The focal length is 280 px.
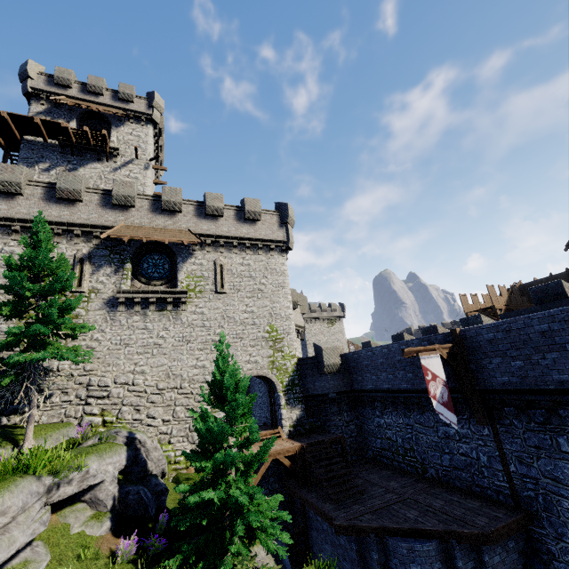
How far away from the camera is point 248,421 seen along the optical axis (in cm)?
1191

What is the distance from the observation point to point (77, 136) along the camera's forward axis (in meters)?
24.6

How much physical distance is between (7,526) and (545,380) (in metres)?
16.7

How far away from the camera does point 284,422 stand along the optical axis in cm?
1877

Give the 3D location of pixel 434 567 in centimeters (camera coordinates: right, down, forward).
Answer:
(519, 981, 985)

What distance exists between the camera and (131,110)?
28047mm

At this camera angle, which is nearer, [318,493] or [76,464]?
[76,464]

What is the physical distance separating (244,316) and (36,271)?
37.9ft

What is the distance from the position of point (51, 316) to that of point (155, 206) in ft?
34.6

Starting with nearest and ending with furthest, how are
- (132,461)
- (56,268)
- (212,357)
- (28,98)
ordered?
1. (132,461)
2. (56,268)
3. (212,357)
4. (28,98)

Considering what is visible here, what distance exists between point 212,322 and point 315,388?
28.0 feet

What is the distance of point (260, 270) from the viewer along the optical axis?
22.0 meters

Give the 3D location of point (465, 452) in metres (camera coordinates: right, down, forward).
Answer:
(8.31, 7.70, 13.07)

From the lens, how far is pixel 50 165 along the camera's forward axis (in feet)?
78.6

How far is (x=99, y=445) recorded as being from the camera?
10.9 metres

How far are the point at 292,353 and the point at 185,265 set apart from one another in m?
9.95

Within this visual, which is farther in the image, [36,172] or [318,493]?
[36,172]

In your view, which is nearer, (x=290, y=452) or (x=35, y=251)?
(x=35, y=251)

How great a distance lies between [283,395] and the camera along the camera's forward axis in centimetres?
1958

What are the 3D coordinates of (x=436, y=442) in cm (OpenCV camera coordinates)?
(771, 803, 1448)

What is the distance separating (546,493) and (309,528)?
1064cm

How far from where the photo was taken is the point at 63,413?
14391 millimetres

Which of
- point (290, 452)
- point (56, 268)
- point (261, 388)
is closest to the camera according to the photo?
point (56, 268)
